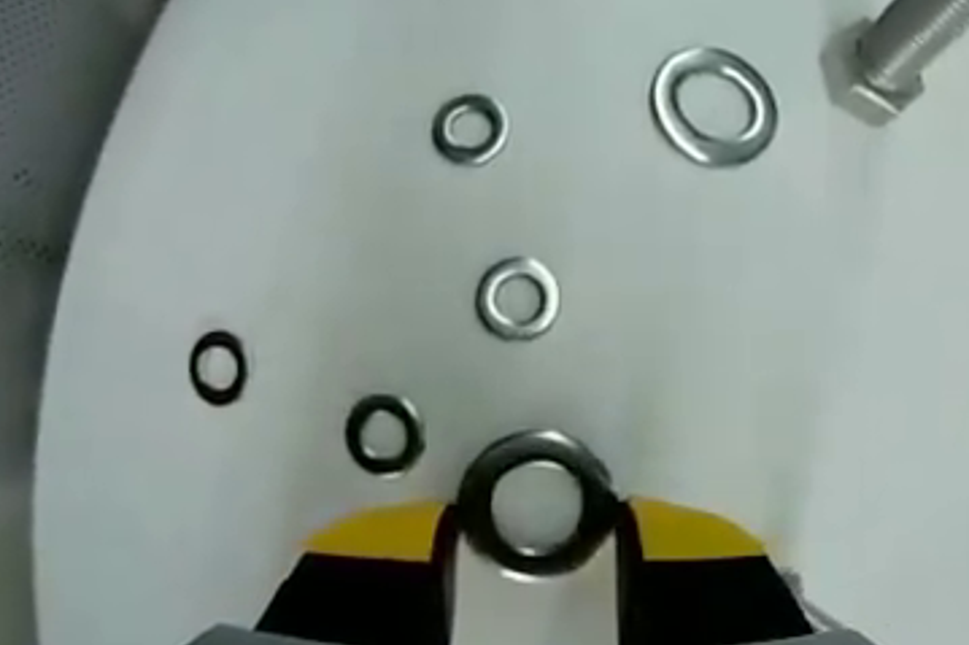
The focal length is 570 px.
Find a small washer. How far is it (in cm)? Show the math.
Pixel: (519, 330)
Endpoints: (479, 298), (560, 298)
Apparent size = 560 - 479 = 81 px
Actual size ≈ 1.9 cm
Depth = focal length * actual size / apparent size = 570 * 1.9 / 81 = 13.4 cm
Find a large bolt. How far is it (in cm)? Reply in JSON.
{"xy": [878, 60], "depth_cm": 12.7}
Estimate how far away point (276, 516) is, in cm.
12.4
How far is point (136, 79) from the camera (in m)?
0.153
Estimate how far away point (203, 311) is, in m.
0.136
